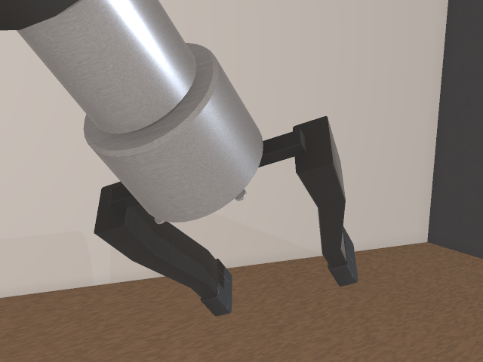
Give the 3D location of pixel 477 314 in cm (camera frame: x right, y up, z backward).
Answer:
(117.5, -66.7, -348.7)

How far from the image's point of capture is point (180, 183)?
247mm

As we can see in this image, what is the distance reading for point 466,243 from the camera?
184.95 inches

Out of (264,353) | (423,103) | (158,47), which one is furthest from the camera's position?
(423,103)

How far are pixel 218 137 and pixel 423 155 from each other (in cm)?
476.1

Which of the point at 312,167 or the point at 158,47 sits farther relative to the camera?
the point at 312,167

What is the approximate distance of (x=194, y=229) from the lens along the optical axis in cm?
395.5

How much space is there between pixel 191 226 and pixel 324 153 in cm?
369.9

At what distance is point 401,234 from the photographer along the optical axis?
484.3cm

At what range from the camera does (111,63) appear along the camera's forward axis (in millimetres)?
216

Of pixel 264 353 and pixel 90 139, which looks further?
pixel 264 353

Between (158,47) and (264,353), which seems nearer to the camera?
(158,47)

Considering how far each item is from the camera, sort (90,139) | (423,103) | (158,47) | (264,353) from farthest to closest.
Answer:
(423,103) > (264,353) > (90,139) > (158,47)

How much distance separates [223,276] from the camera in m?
0.345

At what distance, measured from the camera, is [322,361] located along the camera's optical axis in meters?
2.839

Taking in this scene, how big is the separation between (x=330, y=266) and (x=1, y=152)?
323.8 centimetres

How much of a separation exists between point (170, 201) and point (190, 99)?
0.039 meters

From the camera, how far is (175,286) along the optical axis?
373.4 centimetres

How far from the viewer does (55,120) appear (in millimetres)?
3439

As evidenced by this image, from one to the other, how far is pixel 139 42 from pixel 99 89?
0.020 metres

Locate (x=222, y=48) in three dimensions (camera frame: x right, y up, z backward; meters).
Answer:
(-0.106, 0.732, -3.869)

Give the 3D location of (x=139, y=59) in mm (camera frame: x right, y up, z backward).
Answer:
(-32, 38, -220)
